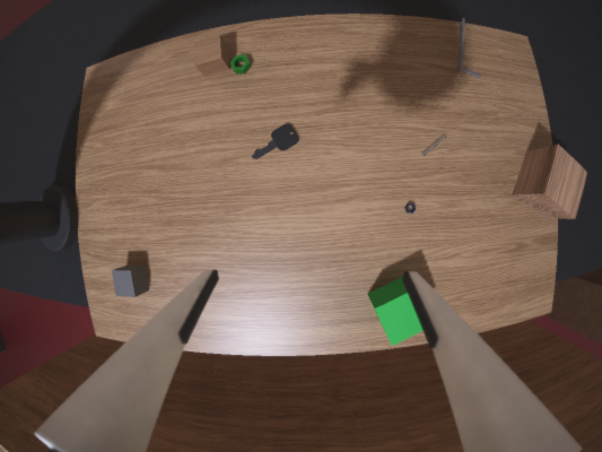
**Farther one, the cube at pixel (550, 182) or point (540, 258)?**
point (540, 258)

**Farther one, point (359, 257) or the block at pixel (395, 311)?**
point (359, 257)

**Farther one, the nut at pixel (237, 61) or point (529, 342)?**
point (529, 342)

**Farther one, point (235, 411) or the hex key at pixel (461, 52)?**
point (235, 411)

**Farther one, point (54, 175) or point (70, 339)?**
point (70, 339)

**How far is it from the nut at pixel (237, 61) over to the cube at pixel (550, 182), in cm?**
35.6cm

